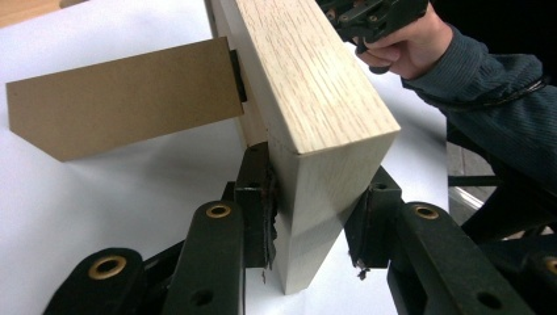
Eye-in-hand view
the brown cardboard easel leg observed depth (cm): 18.4
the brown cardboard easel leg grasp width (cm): 5.3
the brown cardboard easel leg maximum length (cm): 15.8
